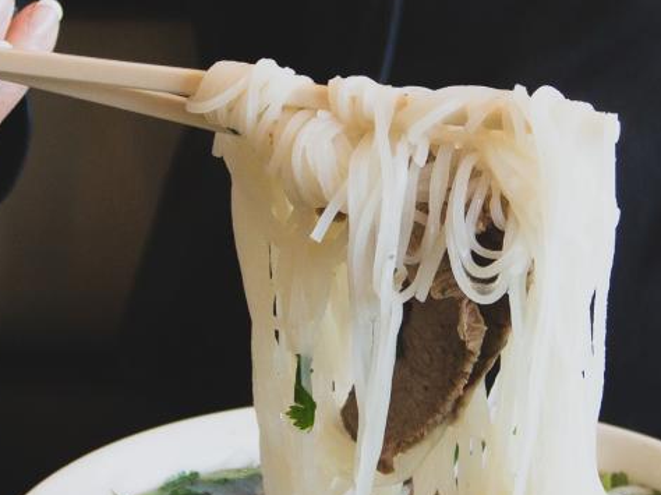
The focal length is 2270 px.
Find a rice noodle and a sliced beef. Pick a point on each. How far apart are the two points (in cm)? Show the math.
Rice noodle: pixel (345, 317), depth ≈ 60.3 cm
Sliced beef: pixel (435, 363), depth ≈ 59.6 cm
Gap across the image ≈ 2.7 cm
Depth gap = 60.3 − 59.6 = 0.7 cm
Straight-line distance = √(gap across the image² + depth gap²) = √(2.7² + 0.7²) = 2.8 cm
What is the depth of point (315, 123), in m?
0.577
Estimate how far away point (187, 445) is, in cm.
65.2
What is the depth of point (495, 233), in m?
0.582
